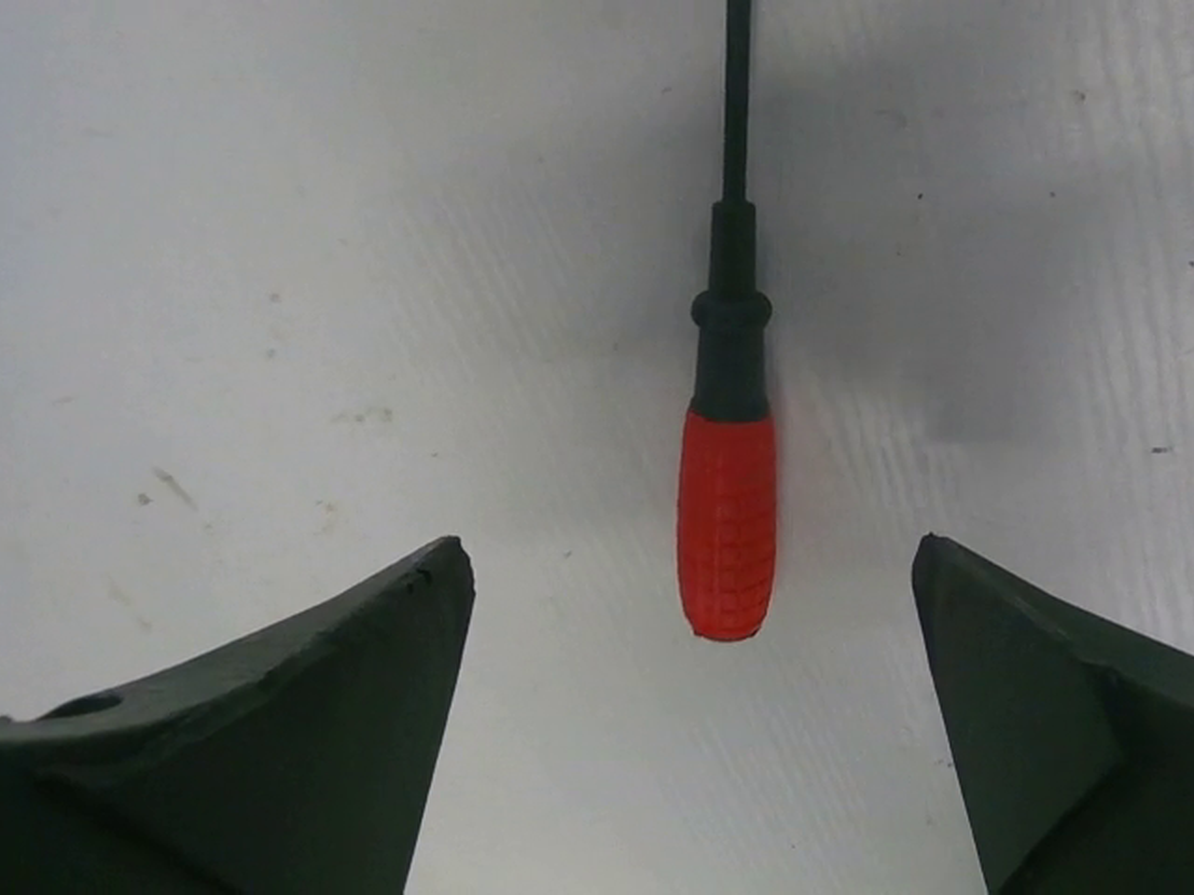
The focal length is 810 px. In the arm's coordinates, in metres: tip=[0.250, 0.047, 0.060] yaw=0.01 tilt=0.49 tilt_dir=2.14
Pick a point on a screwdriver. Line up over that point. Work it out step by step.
Screwdriver: pixel (726, 532)
Going straight down, the gripper lands at: (731, 484)
Offset right in the picture ≈ 0.000 m
Offset up in the picture ≈ -0.012 m
Picture right, in the arm's axes = (cos(yaw), sin(yaw)) = (cos(0.01), sin(0.01)) = (1.000, 0.010)
Picture up, in the arm's axes = (-sin(yaw), cos(yaw)) = (-0.010, 1.000)
Move = offset right × picture right + offset up × picture up = 0.000 × (1.000, 0.010) + (-0.012) × (-0.010, 1.000) = (0.000, -0.012) m
Target = tip + move = (0.250, 0.047) + (0.000, -0.012) = (0.250, 0.035) m
Length of the move = √(0.000² + (-0.012)²) = 0.012 m
Lined up before the move (within 0.02 m)? 0.012 < 0.02, so yes
